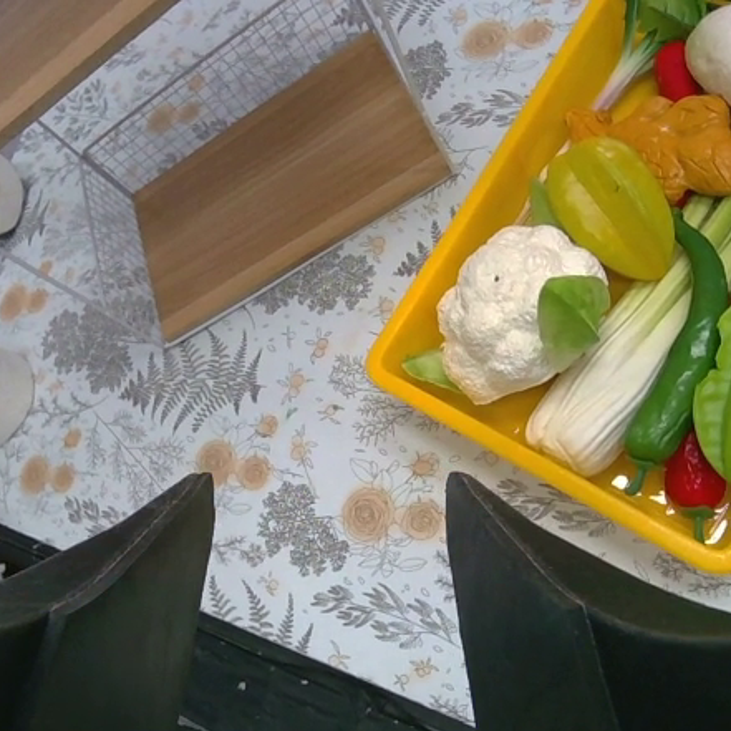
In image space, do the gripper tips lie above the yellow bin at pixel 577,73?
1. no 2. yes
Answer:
1. no
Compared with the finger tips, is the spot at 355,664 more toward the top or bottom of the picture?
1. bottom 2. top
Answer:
1. bottom
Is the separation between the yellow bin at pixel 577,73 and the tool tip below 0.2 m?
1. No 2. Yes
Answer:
1. No
